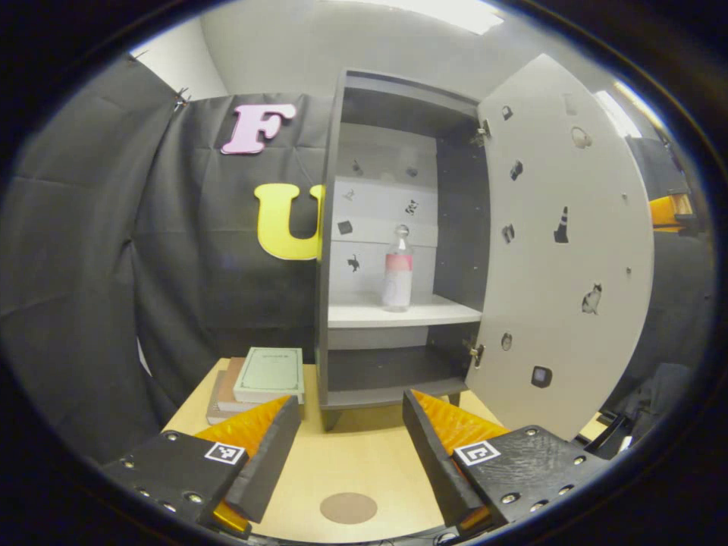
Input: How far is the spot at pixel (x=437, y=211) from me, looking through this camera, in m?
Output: 0.76 metres.
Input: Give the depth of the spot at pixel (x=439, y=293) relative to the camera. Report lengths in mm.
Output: It's about 742 millimetres away.
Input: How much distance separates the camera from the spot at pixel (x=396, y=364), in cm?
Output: It's 65 centimetres away.
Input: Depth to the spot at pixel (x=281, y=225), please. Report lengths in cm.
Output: The spot at pixel (x=281, y=225) sits about 82 centimetres away.
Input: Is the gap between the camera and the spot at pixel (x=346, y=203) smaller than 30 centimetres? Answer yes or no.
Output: no
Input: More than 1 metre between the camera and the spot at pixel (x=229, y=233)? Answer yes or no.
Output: no
